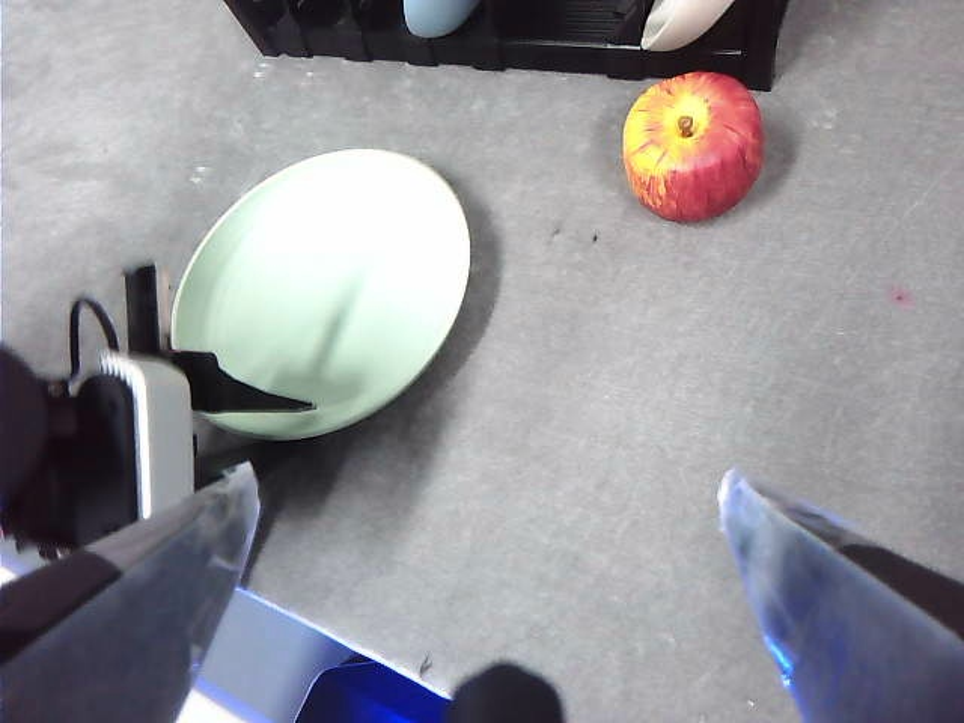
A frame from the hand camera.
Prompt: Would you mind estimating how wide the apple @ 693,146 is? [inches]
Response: 2.7 in

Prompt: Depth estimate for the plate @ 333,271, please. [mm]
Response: 444 mm

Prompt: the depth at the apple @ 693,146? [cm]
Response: 33.3 cm

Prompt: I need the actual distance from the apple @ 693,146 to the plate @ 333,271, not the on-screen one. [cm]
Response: 23.6 cm

